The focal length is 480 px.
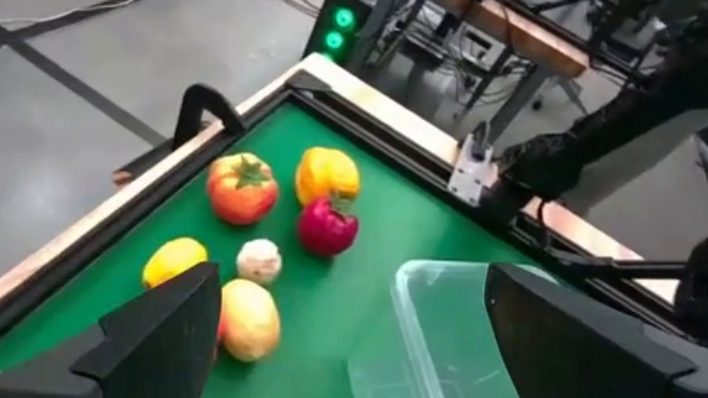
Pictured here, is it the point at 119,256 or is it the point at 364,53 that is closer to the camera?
the point at 119,256

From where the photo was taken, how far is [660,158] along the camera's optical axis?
1.87 meters

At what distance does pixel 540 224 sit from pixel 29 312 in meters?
0.66

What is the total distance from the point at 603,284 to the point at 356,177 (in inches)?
16.54

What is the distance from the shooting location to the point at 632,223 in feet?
8.93

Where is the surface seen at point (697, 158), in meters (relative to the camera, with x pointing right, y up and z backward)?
(2.563, 0.301, -3.746)

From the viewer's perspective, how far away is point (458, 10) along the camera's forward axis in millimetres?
1571

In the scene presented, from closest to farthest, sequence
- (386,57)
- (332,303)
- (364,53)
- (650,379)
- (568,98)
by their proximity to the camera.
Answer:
(650,379)
(332,303)
(364,53)
(386,57)
(568,98)

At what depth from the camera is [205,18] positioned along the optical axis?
2.42 meters

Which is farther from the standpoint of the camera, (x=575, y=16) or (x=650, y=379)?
(x=575, y=16)

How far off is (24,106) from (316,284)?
157.2 cm

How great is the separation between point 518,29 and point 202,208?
1.32 meters

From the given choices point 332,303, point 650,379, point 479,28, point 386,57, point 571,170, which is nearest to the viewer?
point 650,379

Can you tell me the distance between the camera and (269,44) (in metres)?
2.51

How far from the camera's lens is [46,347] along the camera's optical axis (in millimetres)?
370

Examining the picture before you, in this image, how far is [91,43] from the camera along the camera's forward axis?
192.2cm

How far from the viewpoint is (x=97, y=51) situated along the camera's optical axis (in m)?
1.90

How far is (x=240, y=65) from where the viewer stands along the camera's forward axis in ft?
7.44

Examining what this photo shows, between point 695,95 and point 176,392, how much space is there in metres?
0.52

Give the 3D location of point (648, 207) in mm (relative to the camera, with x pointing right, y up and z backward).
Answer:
(1734, -49, -2929)

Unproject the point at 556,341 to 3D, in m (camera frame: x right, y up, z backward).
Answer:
(0.035, -0.025, -0.084)

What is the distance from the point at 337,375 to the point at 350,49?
1933 mm

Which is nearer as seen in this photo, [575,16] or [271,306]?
[271,306]
